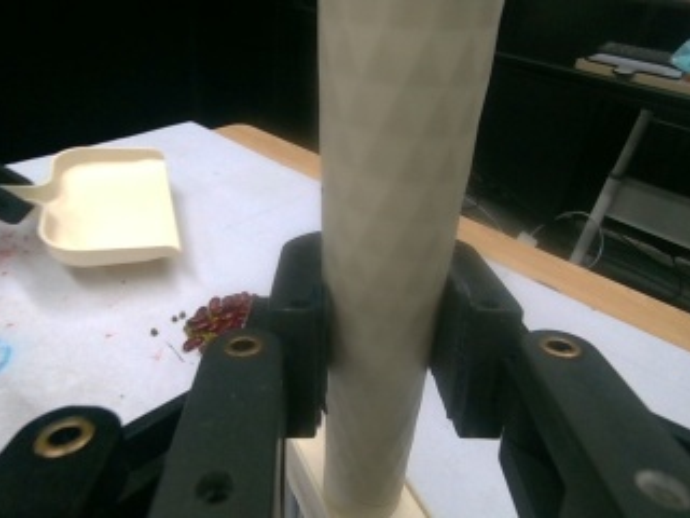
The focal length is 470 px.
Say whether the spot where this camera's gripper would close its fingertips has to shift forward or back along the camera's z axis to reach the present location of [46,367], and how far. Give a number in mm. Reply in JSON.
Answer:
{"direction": "forward", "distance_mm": 193}

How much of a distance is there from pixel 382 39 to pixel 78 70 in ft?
4.453

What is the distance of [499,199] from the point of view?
6.575ft

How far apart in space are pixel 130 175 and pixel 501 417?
0.474 m

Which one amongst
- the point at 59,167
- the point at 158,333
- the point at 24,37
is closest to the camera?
the point at 158,333

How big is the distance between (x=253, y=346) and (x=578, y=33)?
195.3 centimetres

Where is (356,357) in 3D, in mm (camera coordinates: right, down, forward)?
(2, 19, 89)

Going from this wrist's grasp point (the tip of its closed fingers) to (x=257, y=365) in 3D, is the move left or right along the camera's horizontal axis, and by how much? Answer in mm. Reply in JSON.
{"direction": "left", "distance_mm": 19}

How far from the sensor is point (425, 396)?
323mm

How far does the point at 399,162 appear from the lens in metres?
0.066

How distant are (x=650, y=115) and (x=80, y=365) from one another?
159.0cm

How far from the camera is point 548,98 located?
5.489ft

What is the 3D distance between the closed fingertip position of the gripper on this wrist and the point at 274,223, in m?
0.389

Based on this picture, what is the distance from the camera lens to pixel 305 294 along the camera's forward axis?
0.080 metres

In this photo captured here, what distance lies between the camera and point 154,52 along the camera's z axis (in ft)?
4.254

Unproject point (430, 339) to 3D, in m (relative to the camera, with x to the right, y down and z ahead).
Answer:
(0.016, 0.016, 0.090)

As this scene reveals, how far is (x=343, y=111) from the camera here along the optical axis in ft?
0.214

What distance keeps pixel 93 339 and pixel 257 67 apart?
148.6 cm

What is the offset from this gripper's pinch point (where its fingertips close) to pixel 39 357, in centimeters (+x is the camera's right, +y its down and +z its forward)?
(-21.4, 6.0, 20.1)

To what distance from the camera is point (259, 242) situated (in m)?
0.458

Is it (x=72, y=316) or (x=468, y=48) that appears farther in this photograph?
(x=72, y=316)

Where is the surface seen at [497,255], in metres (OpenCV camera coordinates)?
(0.166, -0.003, 0.515)

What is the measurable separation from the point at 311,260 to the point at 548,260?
1.600 ft

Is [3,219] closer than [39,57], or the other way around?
[3,219]

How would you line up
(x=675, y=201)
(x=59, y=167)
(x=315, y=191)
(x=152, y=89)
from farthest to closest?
(x=675, y=201)
(x=152, y=89)
(x=315, y=191)
(x=59, y=167)

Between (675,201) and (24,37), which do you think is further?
(675,201)

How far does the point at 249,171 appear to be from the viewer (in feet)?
1.911
